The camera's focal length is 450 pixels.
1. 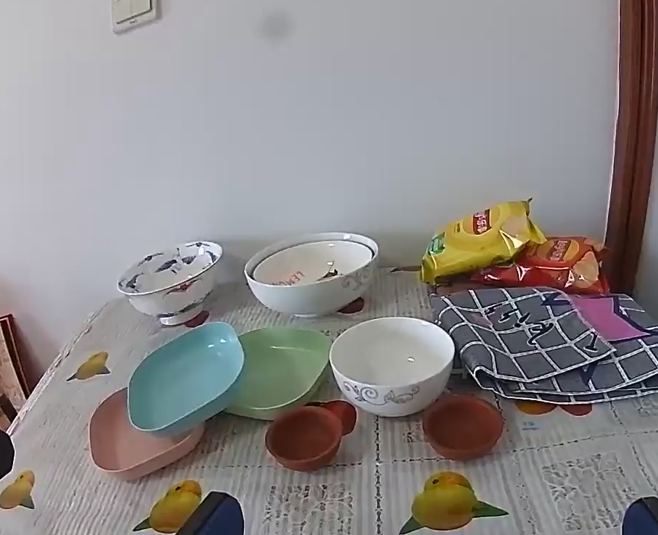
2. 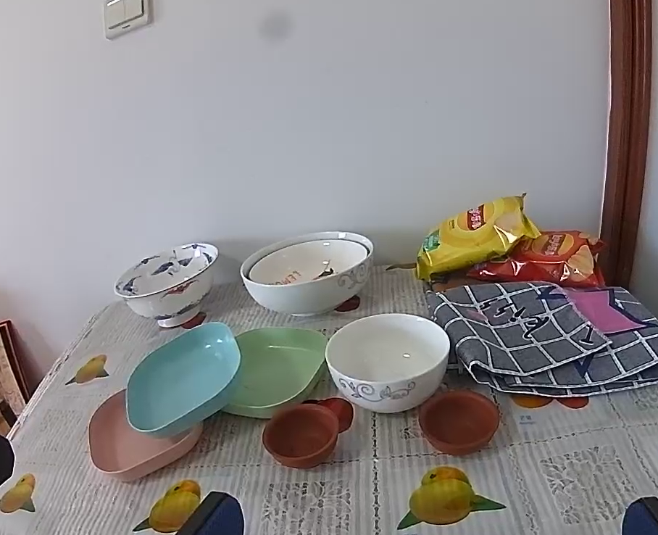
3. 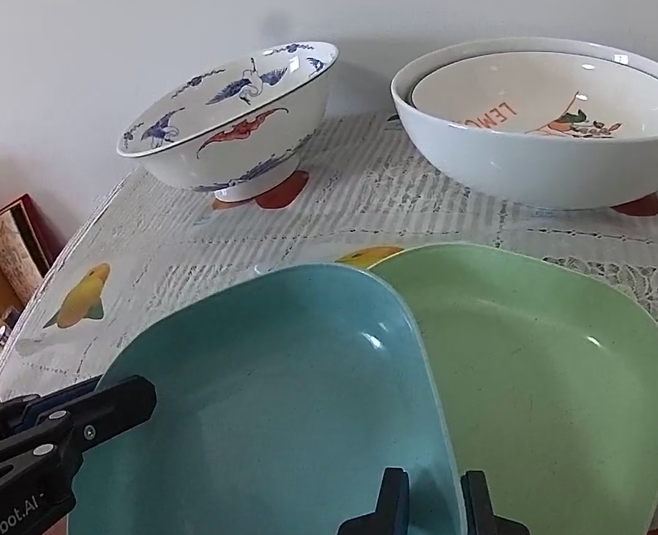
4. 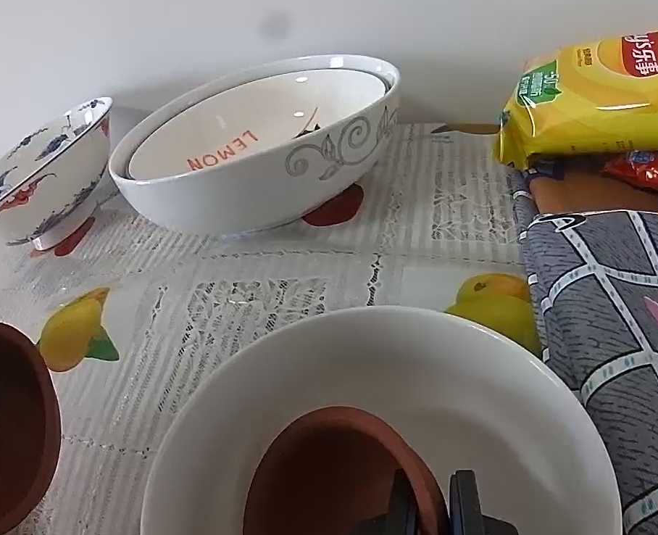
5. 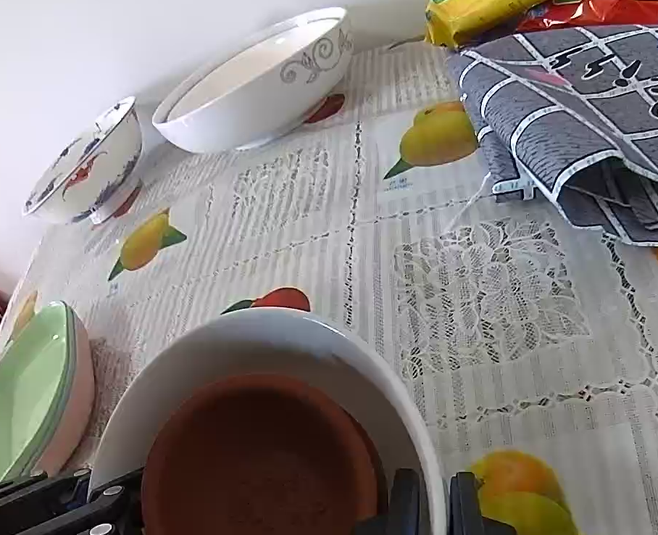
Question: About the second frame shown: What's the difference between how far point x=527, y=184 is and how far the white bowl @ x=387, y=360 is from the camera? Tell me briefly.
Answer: 23.2 cm behind.

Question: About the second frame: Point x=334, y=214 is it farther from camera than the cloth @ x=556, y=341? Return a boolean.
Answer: True

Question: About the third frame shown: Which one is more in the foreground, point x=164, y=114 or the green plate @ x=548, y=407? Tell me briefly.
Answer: Pretty sure it's the green plate @ x=548, y=407.

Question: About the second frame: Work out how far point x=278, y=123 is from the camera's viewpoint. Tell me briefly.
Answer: That's 70.4 cm.

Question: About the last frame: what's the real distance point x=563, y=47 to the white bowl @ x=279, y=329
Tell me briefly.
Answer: Around 23.7 cm, point to point.

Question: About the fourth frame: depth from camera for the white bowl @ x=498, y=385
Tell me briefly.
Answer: I'd say 11.5 cm.

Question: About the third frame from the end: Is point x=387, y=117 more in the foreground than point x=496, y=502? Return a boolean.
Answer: False

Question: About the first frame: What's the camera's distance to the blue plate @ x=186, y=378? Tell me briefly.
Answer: Roughly 48.0 cm.

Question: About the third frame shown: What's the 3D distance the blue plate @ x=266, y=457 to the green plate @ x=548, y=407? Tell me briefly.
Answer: My estimate is 11.2 cm.

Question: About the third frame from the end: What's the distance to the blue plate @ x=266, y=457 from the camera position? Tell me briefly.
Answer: The blue plate @ x=266, y=457 sits about 14.7 cm away.

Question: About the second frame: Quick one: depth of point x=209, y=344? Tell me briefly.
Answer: Approximately 50.6 cm.

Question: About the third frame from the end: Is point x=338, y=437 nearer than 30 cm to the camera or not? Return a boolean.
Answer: True

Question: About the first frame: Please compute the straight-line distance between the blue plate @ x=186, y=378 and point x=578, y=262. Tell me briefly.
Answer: 51.8 cm or so.

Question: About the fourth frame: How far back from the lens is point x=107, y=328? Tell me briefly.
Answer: It's about 24.5 cm away.

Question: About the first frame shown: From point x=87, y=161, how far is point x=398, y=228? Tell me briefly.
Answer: That's roughly 59.4 cm.

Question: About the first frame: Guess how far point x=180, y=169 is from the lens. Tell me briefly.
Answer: Roughly 73.9 cm from the viewpoint.

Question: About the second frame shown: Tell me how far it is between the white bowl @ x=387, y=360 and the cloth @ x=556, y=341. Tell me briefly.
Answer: Roughly 19.1 cm.

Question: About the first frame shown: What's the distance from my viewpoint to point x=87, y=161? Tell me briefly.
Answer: I'd estimate 73.8 cm.

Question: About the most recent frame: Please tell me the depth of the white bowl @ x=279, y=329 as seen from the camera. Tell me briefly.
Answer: The white bowl @ x=279, y=329 sits about 13.5 cm away.

